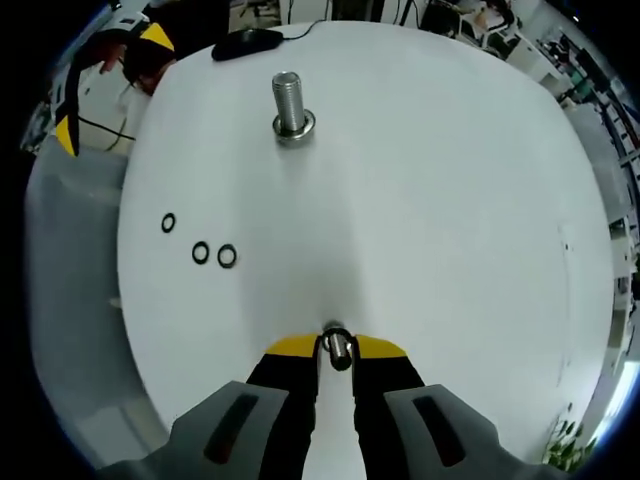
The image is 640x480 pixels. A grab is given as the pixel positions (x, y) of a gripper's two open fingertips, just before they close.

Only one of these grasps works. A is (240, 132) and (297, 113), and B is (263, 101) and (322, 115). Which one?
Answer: B

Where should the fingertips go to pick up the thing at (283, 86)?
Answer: [[264, 114], [317, 104]]

